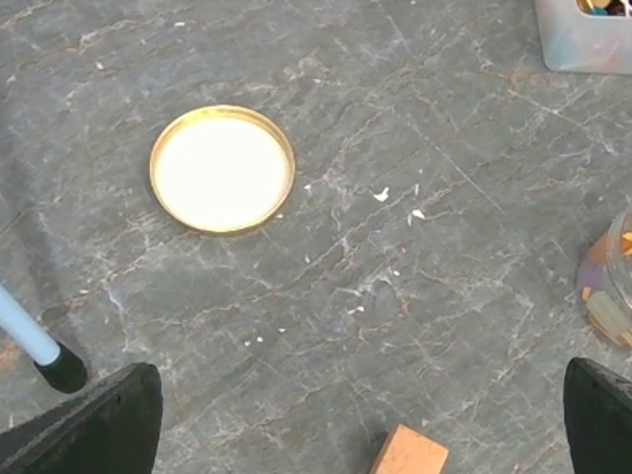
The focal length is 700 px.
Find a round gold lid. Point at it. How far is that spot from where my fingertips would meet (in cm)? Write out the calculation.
Where the fingertips would meet: pixel (359, 378), depth ≈ 14.9 cm
Round gold lid: pixel (223, 163), depth ≈ 42.6 cm
Ahead = object depth - fingertip depth = 42.6 - 14.9 = 27.7 cm
Right of the fingertips ≈ -8.7 cm
Down from the fingertips ≈ -9.6 cm
Total distance = √(ahead² + right² + down²) = √(27.7² + (-8.7)² + (-9.6)²) = 30.6 cm
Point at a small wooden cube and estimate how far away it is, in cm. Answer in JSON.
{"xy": [411, 457], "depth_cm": 35.4}
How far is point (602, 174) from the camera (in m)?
0.46
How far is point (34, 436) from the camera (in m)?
0.10
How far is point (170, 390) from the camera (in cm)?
37.9
